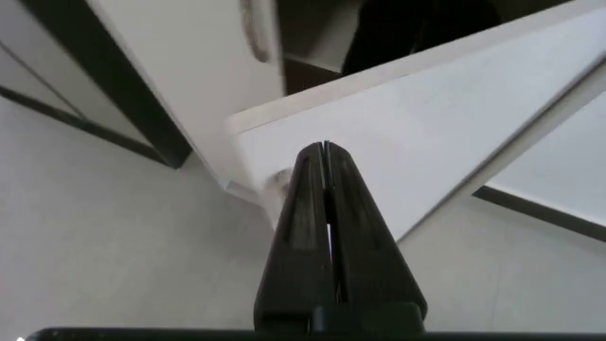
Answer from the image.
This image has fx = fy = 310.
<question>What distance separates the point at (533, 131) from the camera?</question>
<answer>28.5 centimeters</answer>
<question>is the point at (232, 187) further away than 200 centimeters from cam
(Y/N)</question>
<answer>N</answer>
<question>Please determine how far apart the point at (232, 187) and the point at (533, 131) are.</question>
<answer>87.9 centimeters</answer>
